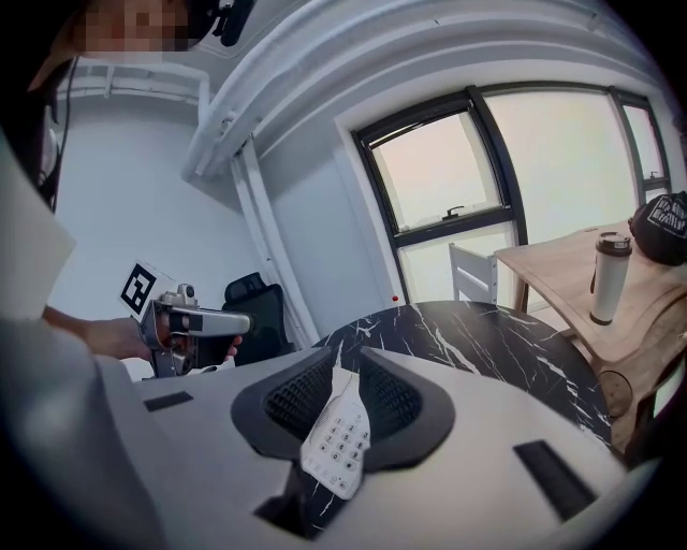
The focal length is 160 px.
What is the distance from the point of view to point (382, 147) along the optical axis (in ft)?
3.36

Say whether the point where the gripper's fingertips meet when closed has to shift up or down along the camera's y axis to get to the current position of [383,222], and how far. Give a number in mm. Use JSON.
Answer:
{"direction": "up", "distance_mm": 388}

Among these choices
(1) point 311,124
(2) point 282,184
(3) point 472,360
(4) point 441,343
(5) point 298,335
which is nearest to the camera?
(3) point 472,360

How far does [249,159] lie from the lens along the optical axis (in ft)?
3.09

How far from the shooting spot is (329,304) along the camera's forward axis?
1241 millimetres

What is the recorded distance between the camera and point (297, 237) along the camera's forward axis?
117.9 cm

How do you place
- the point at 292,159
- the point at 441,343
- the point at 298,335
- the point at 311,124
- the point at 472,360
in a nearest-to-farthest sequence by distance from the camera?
the point at 472,360 → the point at 441,343 → the point at 311,124 → the point at 292,159 → the point at 298,335

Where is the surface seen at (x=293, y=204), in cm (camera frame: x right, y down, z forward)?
(-36.9, -48.0, 111.7)

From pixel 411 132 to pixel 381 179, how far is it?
418mm

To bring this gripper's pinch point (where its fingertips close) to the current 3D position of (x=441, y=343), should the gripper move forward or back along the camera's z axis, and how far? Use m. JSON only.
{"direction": "forward", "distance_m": 0.263}

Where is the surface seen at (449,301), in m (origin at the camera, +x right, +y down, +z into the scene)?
(0.388, 0.115, 0.531)

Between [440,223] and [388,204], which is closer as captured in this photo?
[440,223]

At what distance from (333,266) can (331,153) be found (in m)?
0.75

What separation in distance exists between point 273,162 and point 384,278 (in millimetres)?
1219

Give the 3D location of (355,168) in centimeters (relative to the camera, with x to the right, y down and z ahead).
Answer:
(7.2, -61.7, 88.8)

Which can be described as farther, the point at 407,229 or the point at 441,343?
the point at 407,229

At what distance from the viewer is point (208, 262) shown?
1.01 metres

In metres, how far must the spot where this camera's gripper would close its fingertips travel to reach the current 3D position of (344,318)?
1.17

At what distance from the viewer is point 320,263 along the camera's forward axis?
3.803 ft

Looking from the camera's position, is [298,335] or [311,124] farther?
[298,335]

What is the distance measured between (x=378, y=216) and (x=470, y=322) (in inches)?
32.88

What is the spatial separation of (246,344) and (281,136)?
1505 millimetres

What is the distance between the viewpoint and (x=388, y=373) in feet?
0.24

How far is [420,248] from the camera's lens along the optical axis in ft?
3.73

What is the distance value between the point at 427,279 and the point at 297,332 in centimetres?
110.4

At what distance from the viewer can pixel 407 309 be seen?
0.59 meters

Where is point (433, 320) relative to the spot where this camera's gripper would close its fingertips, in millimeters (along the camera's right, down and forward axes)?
(293, 110, 364)
